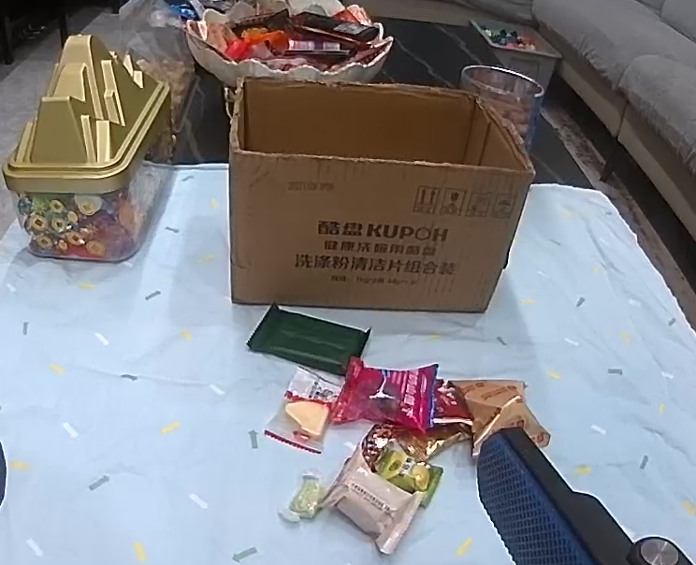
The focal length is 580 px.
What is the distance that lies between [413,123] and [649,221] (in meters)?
1.224

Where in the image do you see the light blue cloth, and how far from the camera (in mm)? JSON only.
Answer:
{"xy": [153, 474], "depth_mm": 363}

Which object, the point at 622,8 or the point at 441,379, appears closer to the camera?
the point at 441,379

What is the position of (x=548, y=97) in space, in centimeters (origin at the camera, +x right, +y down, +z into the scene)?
(76.5, -66.6, 197.2)

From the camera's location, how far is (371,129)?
1.788ft

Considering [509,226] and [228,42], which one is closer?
[509,226]

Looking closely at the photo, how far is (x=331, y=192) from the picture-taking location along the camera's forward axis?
16.53 inches

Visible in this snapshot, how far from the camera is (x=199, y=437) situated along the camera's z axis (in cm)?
39.1

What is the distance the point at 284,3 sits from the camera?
81.8 cm

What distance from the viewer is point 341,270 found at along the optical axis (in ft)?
1.558

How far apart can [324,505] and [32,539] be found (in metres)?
0.195

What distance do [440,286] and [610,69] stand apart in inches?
51.63

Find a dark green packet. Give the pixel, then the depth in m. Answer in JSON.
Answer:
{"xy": [306, 335], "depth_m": 0.469}

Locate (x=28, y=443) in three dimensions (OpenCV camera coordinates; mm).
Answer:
(-227, 121, 360)

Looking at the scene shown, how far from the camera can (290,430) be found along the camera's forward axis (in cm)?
40.3

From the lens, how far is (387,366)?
46.5cm

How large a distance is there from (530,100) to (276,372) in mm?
395

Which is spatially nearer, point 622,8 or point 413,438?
point 413,438

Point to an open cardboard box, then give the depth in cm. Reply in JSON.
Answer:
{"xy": [379, 193], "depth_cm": 42.3}

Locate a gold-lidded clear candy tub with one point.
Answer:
[85,166]

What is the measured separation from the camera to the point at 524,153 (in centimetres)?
44.6
